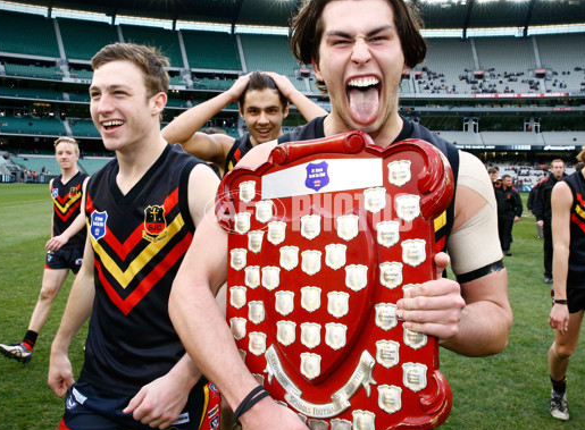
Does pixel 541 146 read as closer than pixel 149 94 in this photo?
No

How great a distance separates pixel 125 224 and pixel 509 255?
11.4m

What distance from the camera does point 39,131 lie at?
4561 cm

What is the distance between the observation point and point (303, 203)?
125cm

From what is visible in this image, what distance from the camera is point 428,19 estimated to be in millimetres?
47554

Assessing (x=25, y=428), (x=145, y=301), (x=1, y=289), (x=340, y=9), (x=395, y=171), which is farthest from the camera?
(x=1, y=289)

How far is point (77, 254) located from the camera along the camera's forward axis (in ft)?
18.1

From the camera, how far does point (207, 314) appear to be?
1.36m

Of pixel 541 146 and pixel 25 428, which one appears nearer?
pixel 25 428

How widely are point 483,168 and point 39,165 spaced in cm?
4695

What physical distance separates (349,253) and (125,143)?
155 centimetres

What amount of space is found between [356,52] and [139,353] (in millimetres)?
1620

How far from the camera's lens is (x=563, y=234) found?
145 inches

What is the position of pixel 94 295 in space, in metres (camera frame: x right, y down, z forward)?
(-1.03, 0.42, 2.48)

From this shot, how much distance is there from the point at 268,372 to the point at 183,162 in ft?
4.40

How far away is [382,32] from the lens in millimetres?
1427

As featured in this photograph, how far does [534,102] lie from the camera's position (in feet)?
163

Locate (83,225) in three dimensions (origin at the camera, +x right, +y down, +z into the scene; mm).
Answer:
(-2405, 118, 5468)

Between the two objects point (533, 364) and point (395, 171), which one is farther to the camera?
point (533, 364)

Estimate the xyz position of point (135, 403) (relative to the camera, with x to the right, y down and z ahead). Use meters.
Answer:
(-0.57, 0.69, 1.72)

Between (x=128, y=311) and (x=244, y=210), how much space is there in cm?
114

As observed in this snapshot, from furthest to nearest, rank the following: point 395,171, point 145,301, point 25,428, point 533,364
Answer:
point 533,364, point 25,428, point 145,301, point 395,171

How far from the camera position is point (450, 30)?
164 feet
